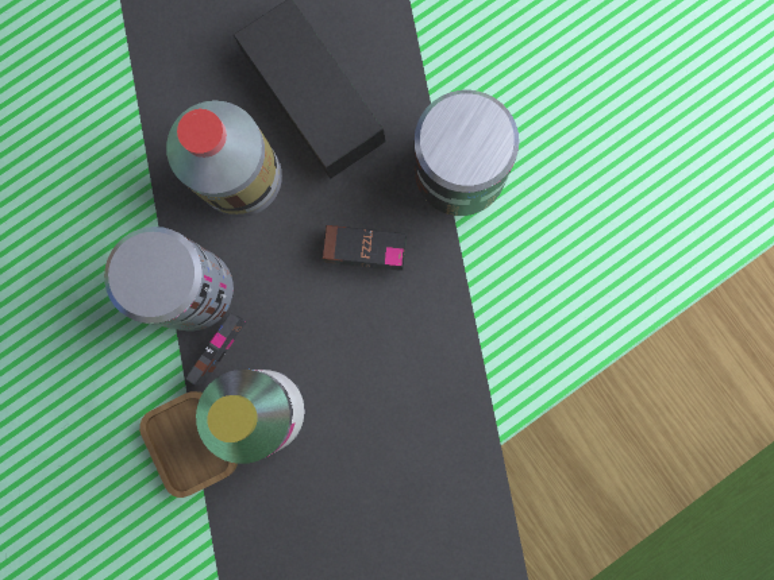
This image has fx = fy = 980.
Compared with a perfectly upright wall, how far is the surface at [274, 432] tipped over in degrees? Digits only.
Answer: 34
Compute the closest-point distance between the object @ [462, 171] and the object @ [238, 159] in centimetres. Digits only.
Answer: 10.7
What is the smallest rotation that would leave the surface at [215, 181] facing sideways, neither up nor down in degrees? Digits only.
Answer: 35
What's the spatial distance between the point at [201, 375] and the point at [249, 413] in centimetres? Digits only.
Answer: 12.9
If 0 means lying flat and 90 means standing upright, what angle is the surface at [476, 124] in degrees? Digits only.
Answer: 0
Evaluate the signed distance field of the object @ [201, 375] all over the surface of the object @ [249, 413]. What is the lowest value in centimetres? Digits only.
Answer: 2.0
